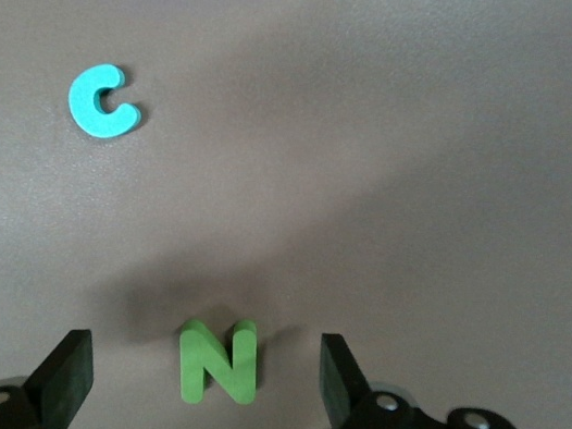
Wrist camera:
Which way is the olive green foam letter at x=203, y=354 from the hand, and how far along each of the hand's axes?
From the current fingertip position, the olive green foam letter at x=203, y=354 is reached by moving 1 millimeter to the left, 2 millimeters up and 4 millimeters back.
